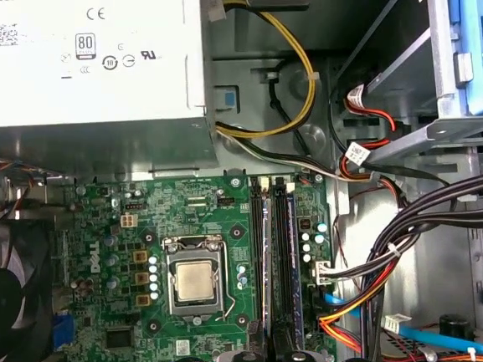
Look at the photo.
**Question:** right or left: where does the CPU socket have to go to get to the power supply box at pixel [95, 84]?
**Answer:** left

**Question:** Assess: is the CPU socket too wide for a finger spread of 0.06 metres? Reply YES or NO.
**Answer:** NO

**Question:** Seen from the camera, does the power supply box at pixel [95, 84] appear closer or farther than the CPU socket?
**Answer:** closer

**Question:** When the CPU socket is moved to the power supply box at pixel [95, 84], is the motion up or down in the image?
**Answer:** up

